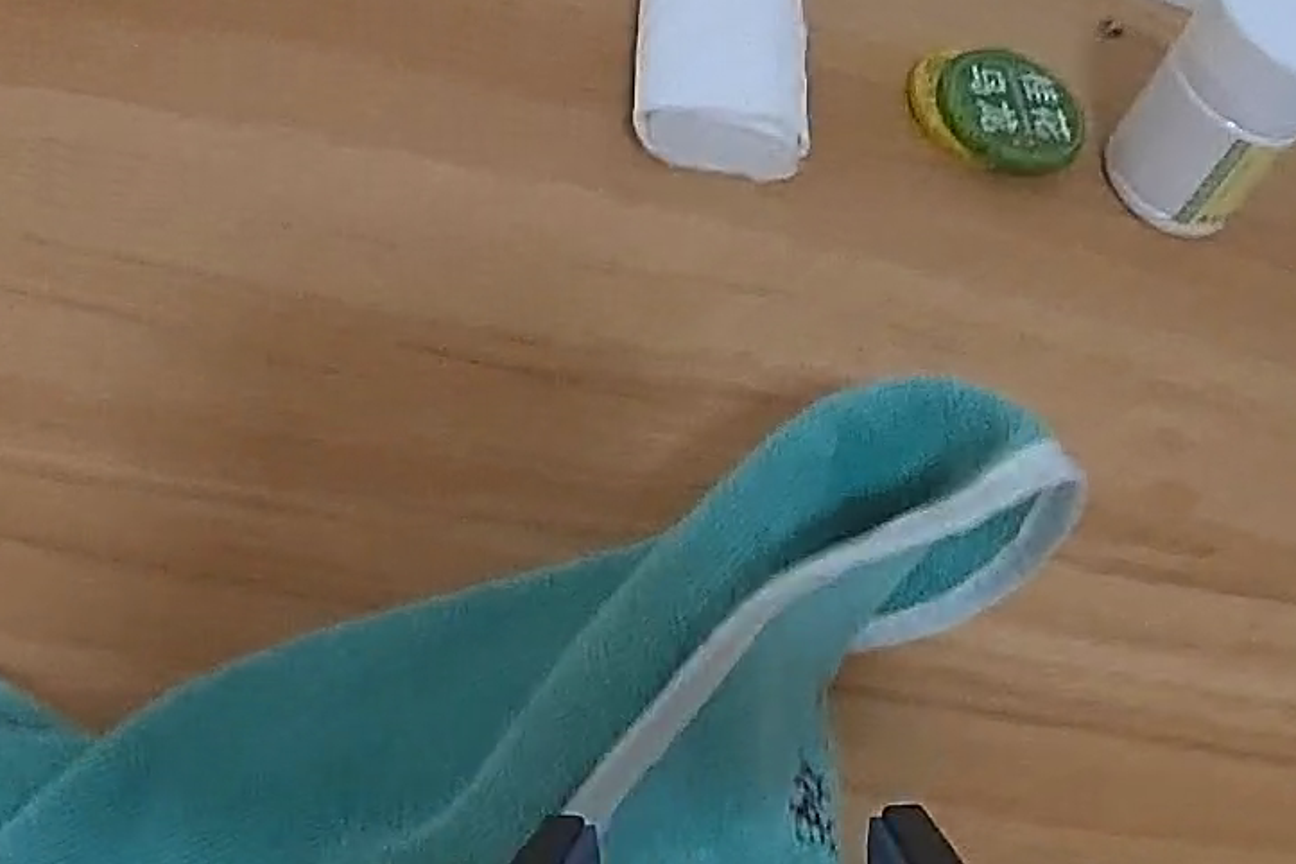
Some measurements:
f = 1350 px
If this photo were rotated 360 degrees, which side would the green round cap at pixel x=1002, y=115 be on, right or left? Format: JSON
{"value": "right"}
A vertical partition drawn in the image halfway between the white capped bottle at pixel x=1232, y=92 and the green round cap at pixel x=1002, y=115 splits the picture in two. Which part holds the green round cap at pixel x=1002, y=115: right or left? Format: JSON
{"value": "left"}
